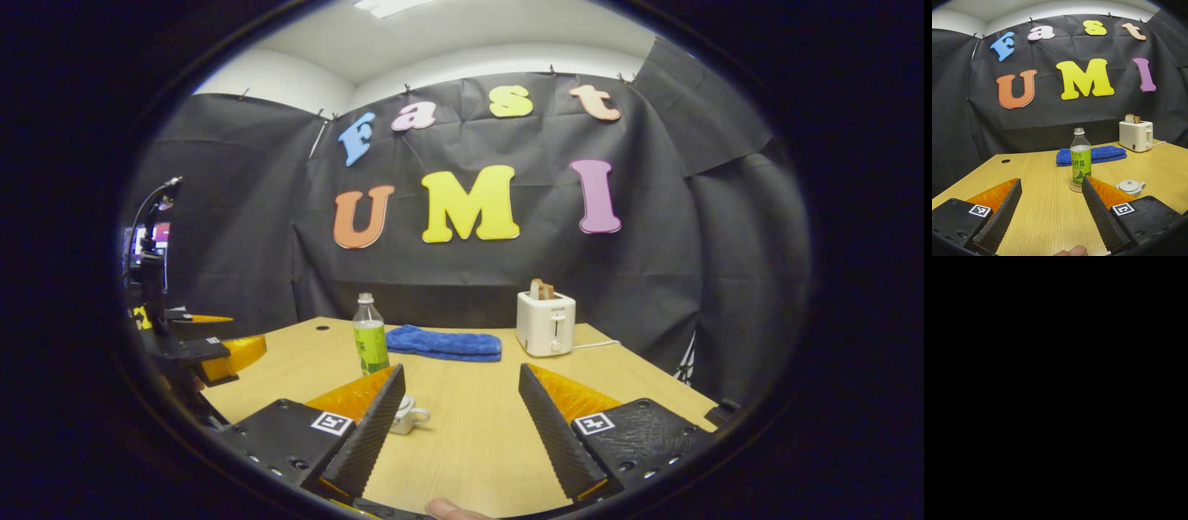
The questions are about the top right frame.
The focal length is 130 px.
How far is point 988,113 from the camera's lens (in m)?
0.803

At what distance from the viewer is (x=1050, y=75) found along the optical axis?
81.6 centimetres

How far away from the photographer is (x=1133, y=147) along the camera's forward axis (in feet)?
1.979

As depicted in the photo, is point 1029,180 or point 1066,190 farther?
point 1029,180

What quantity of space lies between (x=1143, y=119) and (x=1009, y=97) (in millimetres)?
1002

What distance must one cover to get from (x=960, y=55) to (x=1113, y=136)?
58.48 inches

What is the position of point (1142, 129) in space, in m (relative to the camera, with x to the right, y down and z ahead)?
(0.439, 0.010, 0.557)

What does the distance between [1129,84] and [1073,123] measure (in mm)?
540

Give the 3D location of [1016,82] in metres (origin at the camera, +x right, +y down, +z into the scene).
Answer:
(-0.313, -0.384, 0.824)

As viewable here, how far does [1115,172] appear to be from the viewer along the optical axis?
1.402ft

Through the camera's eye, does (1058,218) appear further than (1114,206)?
Yes

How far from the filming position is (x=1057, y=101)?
0.817m

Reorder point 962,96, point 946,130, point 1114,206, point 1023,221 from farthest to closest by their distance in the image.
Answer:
point 962,96
point 946,130
point 1023,221
point 1114,206

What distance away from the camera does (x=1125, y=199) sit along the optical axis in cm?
8.5

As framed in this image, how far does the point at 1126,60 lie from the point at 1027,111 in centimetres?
91.3

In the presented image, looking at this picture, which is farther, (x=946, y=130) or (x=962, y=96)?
(x=962, y=96)

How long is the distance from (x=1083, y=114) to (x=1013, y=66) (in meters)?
0.684

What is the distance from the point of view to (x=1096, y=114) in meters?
0.804

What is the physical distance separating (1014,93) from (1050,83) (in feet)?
0.881

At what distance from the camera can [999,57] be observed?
0.823m

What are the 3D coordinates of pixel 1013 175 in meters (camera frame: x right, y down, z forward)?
(-0.197, 0.236, 0.474)

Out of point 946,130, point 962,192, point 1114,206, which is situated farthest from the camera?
point 946,130

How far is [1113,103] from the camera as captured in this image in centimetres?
79.7
